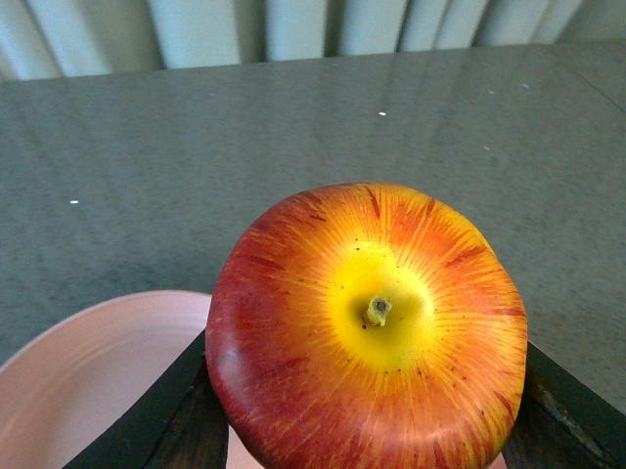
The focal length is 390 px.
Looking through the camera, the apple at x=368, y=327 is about 7 centimetres away.
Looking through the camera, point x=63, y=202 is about 33 centimetres away.
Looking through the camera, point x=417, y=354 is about 7 centimetres away.
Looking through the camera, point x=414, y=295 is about 8 centimetres away.
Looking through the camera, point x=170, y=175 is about 36 centimetres away.
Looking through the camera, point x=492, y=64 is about 55 centimetres away.
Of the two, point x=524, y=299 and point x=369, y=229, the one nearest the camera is point x=369, y=229.
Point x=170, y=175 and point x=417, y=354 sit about 34 centimetres from each other.
